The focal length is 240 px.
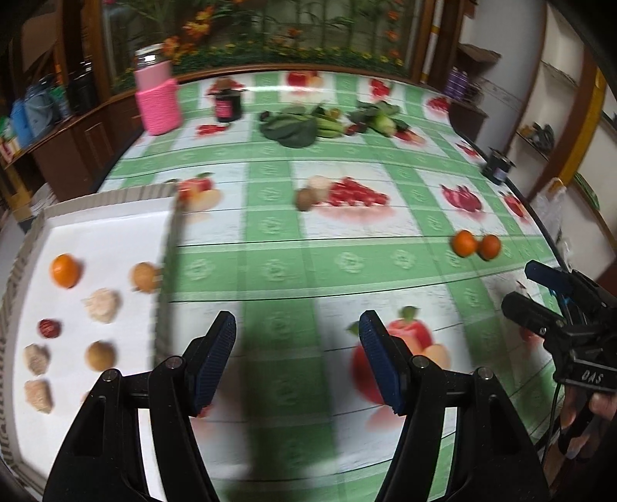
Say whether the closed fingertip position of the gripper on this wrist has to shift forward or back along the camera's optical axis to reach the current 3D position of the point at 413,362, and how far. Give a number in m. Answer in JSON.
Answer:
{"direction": "back", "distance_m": 0.058}

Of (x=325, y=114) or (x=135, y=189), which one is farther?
(x=325, y=114)

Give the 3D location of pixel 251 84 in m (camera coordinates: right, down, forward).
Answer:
(-0.108, -0.401, 0.456)

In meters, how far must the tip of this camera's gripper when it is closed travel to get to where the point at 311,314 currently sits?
0.054

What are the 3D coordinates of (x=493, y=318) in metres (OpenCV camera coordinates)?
(0.208, 0.069, 0.180)

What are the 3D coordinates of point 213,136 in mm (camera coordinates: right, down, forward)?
(-142, -198, 353)

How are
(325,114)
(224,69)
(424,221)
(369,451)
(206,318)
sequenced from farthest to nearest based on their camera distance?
(224,69)
(325,114)
(424,221)
(206,318)
(369,451)

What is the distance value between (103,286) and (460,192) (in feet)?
1.602

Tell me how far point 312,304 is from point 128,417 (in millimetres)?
154

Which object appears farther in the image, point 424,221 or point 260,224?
point 424,221

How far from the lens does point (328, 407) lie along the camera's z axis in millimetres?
138

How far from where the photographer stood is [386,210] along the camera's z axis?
26.2 centimetres

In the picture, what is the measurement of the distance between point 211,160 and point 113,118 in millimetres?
1244

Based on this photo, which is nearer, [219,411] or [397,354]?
[397,354]

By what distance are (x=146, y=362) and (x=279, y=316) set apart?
0.113 metres

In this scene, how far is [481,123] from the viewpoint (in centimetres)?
111.8

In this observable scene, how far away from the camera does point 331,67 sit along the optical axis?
3.174 ft

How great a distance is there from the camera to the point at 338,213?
25.2 centimetres

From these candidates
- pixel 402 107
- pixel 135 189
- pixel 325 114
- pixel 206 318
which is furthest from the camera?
pixel 402 107

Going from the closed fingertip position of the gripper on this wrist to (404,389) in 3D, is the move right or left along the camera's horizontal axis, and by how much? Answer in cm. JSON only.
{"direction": "right", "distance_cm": 3.6}

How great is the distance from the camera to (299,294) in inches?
7.56

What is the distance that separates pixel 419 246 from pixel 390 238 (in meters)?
0.035

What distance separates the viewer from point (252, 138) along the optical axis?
34.8 cm

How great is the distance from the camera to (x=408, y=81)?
1.043 m

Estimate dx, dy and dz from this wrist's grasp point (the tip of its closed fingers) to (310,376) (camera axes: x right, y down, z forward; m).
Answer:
(0.010, 0.052, 0.021)

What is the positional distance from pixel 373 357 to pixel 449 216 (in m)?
0.263

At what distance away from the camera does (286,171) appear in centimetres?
29.4
